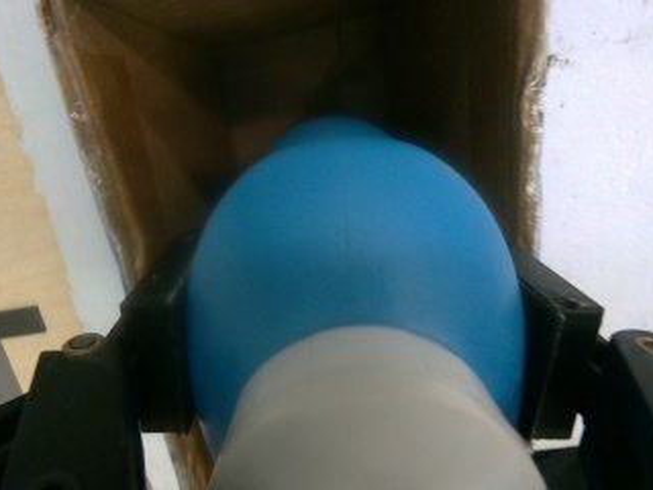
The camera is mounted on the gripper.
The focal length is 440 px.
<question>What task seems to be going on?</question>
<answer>Placing or picking an object at a box</answer>
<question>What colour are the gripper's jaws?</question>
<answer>The gripper's jaws are black.</answer>
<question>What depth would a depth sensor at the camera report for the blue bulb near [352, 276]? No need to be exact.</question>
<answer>7 cm</answer>
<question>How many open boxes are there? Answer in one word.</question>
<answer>One</answer>
